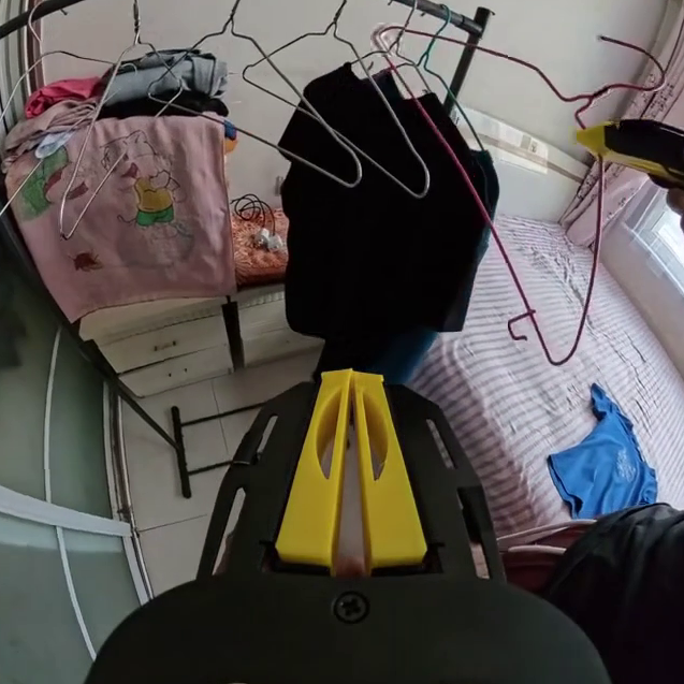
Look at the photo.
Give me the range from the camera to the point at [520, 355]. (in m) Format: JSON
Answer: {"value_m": 1.38}
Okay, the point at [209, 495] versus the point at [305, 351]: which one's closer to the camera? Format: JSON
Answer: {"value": "point at [209, 495]"}
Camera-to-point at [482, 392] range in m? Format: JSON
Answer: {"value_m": 1.19}
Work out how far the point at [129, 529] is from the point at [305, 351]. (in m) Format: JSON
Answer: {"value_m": 1.65}
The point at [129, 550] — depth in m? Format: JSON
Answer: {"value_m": 1.18}
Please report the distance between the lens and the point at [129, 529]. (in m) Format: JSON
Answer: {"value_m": 1.25}
